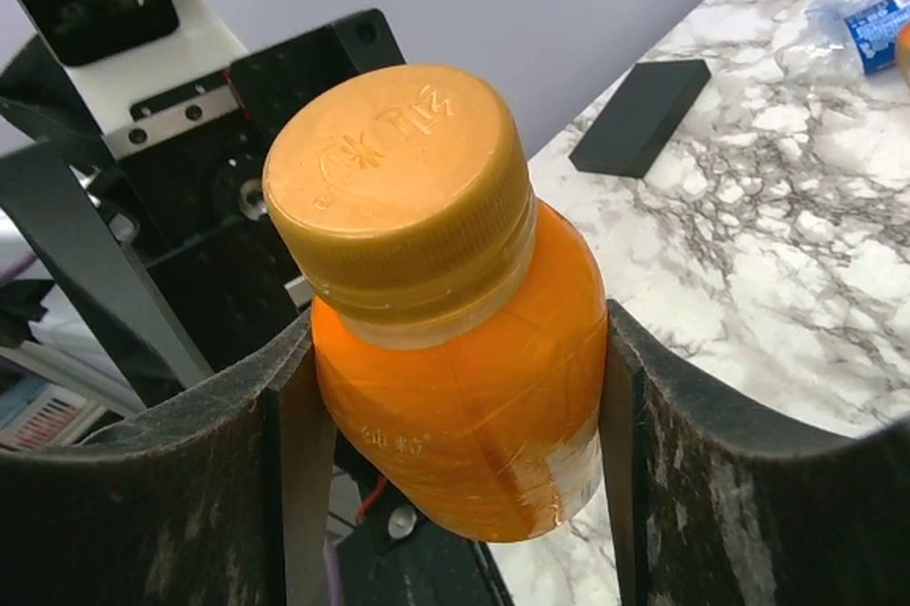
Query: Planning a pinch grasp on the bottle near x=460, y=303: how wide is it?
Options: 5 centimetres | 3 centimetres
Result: 5 centimetres
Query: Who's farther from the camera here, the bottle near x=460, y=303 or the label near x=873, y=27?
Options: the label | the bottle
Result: the label
